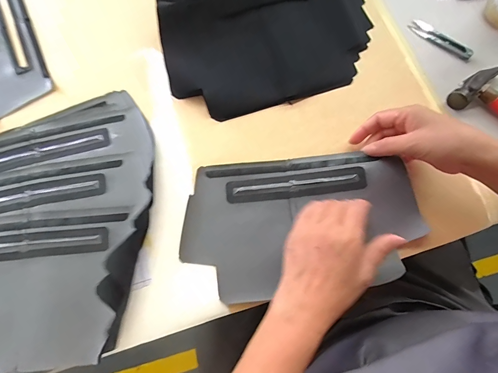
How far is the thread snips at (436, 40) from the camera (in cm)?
48.3
